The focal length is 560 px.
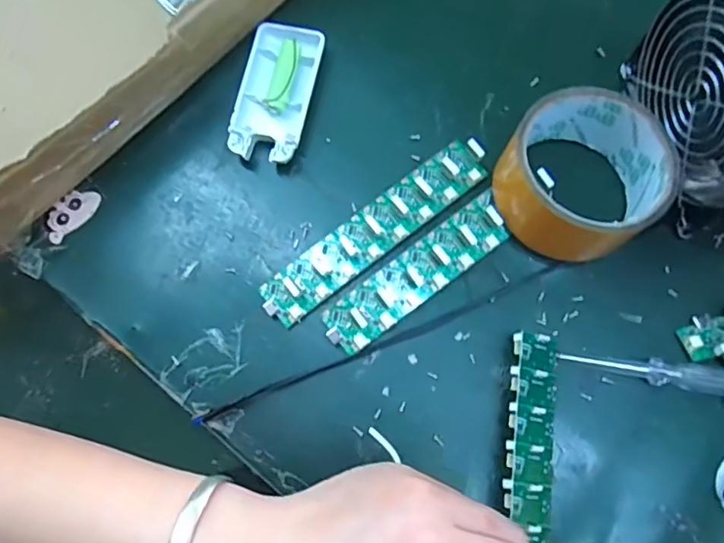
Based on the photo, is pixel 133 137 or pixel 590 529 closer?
pixel 590 529

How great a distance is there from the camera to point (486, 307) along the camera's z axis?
0.334 m

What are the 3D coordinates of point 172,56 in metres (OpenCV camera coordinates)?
(-0.115, -0.130, 0.340)

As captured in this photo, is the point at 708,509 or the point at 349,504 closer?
the point at 349,504

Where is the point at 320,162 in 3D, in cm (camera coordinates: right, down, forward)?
(-2.7, -7.1, 36.5)

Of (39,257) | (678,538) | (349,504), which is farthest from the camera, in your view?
(39,257)

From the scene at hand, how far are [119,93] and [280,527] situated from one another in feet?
0.838

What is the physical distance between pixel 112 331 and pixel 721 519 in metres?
0.356

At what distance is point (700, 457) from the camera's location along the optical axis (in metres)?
0.309

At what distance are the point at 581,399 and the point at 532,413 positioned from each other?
3.7 centimetres

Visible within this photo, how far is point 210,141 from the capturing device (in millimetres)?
370

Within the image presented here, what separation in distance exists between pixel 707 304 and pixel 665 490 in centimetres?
10.8

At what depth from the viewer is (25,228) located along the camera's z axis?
353 millimetres

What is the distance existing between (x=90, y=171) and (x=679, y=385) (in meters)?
0.378

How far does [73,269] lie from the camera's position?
1.162ft

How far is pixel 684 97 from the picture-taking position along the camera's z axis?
0.993 ft

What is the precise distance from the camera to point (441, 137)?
36.4 cm

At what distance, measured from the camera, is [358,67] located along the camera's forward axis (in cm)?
37.6

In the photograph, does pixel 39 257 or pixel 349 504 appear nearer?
pixel 349 504

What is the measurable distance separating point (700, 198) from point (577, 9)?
15.7 centimetres

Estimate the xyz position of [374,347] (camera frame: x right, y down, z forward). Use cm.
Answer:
(0.7, 4.4, 33.1)

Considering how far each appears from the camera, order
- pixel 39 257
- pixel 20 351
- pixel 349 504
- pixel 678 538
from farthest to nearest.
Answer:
1. pixel 20 351
2. pixel 39 257
3. pixel 678 538
4. pixel 349 504

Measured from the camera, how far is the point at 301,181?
0.365 m
